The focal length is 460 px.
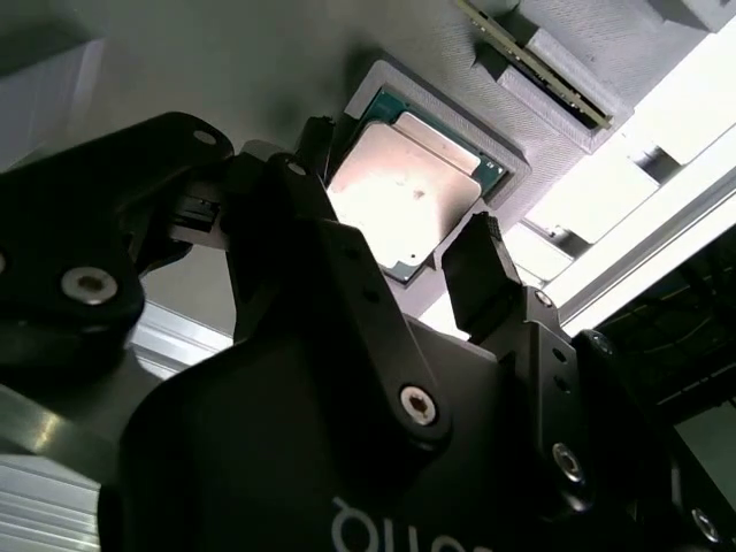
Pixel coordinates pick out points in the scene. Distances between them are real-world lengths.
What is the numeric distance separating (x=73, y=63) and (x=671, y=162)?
192mm

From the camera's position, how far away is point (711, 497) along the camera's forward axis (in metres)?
0.092

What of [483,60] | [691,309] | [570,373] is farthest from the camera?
[691,309]

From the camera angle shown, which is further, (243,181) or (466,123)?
(466,123)

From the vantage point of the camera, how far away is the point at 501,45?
11.3 cm

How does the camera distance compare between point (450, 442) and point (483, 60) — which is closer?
point (450, 442)

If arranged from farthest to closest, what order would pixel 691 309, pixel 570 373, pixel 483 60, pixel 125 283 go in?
pixel 691 309
pixel 483 60
pixel 570 373
pixel 125 283

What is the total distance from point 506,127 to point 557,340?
0.232ft

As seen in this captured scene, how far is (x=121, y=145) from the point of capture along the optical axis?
8.8cm

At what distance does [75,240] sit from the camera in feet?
0.218

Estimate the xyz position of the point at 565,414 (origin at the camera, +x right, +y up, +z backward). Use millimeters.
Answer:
(38, -27, -86)

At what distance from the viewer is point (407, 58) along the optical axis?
13.1cm

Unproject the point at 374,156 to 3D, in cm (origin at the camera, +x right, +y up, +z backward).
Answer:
(0.3, 3.5, -13.6)

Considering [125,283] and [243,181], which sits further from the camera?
[243,181]

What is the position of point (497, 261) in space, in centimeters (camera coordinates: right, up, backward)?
(3.9, 0.4, -13.5)

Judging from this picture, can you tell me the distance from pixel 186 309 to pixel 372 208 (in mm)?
100

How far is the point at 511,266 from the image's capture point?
13.8cm

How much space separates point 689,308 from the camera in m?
1.260

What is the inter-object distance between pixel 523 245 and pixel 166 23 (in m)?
0.143

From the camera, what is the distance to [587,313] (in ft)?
0.653

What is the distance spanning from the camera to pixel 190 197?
3.91 inches

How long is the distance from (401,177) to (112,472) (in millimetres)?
107

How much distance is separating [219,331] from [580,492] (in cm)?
17.0
